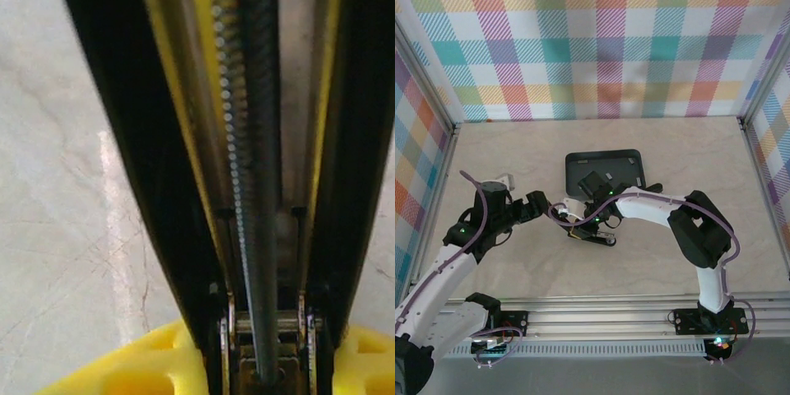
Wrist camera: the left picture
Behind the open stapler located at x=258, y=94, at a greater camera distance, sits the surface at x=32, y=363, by 4 inches.
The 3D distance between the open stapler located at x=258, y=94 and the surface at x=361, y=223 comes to 1 inch.
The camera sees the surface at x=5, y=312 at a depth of 6 inches.
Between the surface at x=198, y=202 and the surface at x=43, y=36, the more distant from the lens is the surface at x=43, y=36.
